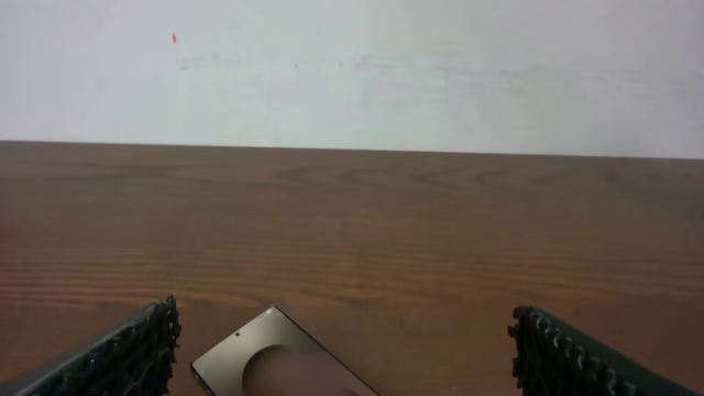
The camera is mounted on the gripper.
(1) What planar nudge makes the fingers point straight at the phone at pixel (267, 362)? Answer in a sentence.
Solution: Slide 6.1 cm to the left and 14.4 cm down.
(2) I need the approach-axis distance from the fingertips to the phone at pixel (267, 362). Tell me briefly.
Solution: Estimated 10.5 cm.
